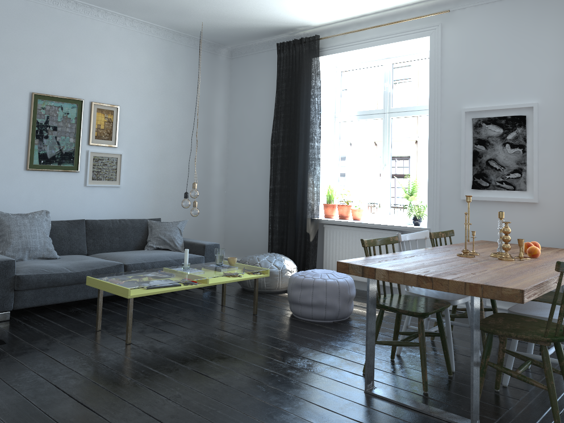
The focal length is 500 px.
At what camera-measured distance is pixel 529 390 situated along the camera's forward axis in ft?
10.0

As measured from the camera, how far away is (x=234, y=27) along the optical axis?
6.02m

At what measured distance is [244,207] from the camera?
6.95 m

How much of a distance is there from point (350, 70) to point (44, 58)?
3606 mm

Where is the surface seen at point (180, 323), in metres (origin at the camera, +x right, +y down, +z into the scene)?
(-0.82, 0.90, 4.20)

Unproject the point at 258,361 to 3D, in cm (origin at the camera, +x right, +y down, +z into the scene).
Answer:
(-15, 96, 338)

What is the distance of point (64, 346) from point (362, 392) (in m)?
2.02

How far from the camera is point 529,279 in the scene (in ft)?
8.33

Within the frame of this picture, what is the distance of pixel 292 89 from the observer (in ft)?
20.1

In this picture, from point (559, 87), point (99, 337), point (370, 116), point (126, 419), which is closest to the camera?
point (126, 419)

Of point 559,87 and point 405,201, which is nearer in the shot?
point 559,87

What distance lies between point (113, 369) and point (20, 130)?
311 centimetres

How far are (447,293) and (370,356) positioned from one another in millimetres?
895

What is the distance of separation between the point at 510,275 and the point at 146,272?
9.49 metres

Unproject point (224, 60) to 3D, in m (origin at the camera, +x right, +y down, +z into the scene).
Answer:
(-0.83, -2.18, 7.03)

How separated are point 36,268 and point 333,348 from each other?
8.32 ft

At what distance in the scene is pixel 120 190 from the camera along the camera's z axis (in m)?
5.98

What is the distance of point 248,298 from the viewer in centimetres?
516

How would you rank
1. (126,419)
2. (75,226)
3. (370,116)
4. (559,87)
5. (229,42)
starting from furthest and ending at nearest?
(229,42) > (370,116) > (75,226) > (559,87) > (126,419)

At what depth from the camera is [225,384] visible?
2990 mm

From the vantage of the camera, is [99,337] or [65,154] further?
[65,154]

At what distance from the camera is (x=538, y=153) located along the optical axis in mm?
4410
